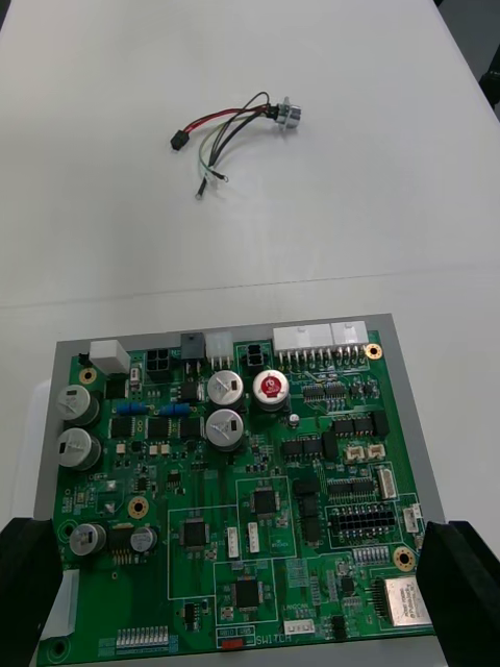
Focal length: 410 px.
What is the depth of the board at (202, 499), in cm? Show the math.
Physical size ≈ 17.4 cm
Opposite edges: (54, 512), (413, 481)
Apparent size = sqrt((413 - 54)^2 + (512 - 481)^2) = 360 px
Distance from the camera = focal length * physical size / apparent size = 410 * 17.4 / 360 = 19.8 cm
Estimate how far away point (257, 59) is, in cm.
61.0
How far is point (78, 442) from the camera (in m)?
0.196
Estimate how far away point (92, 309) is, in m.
0.413
